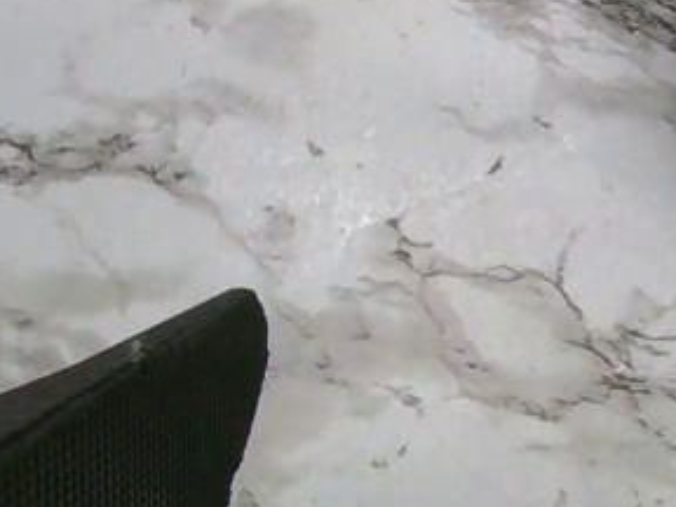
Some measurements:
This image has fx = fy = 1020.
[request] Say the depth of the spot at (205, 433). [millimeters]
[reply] 136 mm
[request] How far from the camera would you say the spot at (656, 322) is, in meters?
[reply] 0.299 m
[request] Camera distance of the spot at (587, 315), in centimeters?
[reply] 30.3 cm
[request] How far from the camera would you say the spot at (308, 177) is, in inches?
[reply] 12.7 in
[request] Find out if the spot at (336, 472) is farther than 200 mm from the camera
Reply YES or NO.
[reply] YES
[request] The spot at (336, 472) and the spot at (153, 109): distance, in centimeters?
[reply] 12.4 cm
